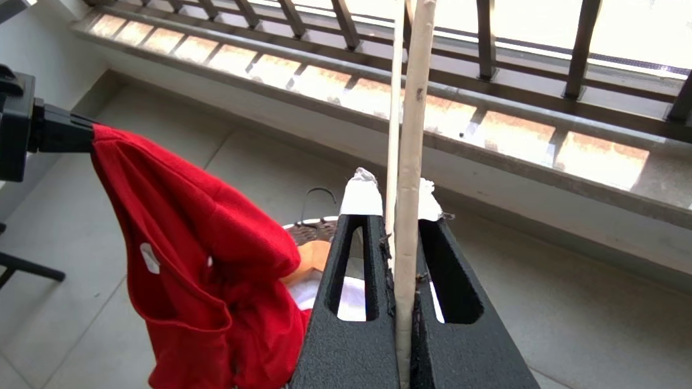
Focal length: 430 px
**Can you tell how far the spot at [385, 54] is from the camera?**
74.9 cm

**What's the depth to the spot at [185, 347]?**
43.7 cm

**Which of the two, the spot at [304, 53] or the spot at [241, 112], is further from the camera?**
the spot at [241, 112]

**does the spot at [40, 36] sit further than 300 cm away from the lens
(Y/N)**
N

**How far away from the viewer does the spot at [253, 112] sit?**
108.5 cm

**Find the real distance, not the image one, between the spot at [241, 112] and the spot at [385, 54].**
51.7 cm

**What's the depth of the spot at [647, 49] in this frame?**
55.6 cm

